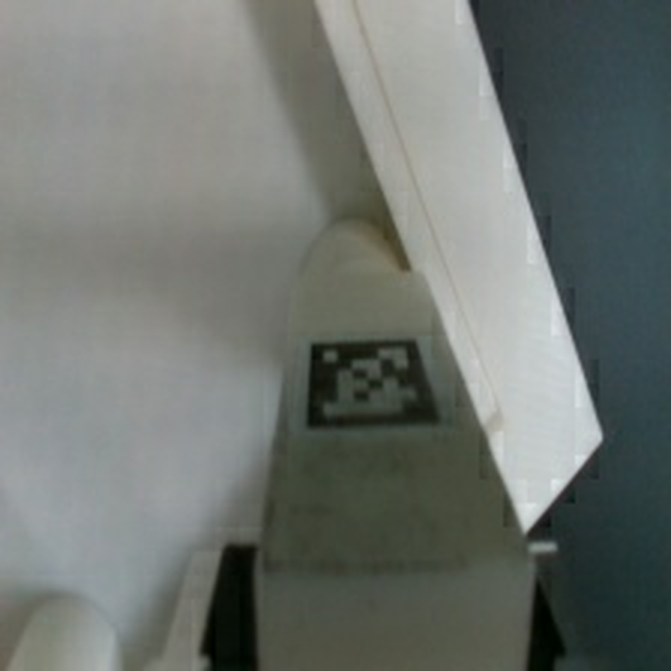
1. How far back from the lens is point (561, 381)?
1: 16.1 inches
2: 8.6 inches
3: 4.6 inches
3: 4.6 inches
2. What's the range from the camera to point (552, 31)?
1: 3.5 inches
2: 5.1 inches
2: 5.1 inches
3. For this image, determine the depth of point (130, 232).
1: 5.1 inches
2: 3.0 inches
1: 5.1 inches
